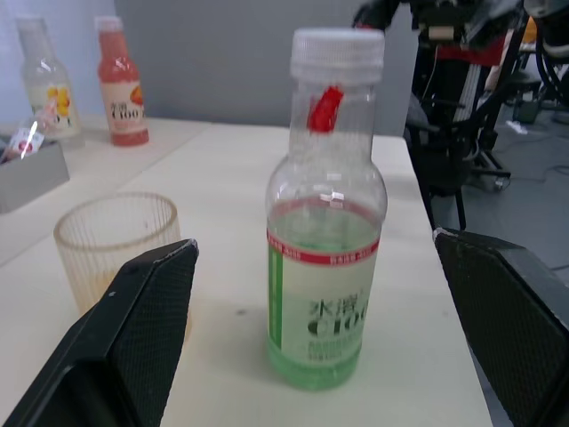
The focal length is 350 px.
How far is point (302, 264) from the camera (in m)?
0.17
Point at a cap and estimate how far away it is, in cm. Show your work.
Position in the image: (329, 55)
Edges: (292, 56), (382, 56)
Apparent size = 382 − 292 = 90 px
Physical size ≈ 3.8 cm
Depth = focal length × physical size / apparent size = 350 × 3.8 / 90 = 14.8 cm
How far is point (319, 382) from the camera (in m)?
0.21
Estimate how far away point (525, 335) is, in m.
0.06
